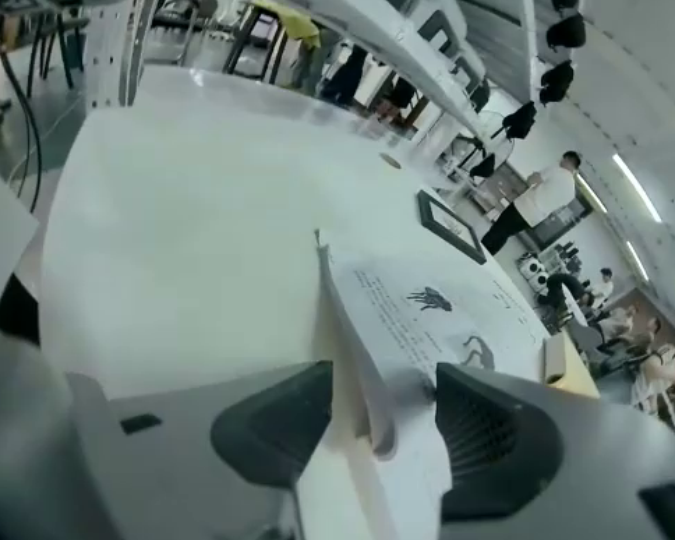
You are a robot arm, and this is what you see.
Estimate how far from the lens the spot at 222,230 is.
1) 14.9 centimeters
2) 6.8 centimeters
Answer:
1
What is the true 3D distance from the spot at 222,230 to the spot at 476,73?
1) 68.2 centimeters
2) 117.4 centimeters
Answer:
2
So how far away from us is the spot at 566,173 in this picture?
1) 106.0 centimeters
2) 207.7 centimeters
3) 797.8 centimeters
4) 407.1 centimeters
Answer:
1
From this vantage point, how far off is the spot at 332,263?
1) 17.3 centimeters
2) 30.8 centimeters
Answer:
1
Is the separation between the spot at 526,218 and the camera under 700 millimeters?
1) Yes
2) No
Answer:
2
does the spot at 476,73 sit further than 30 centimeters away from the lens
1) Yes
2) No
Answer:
1
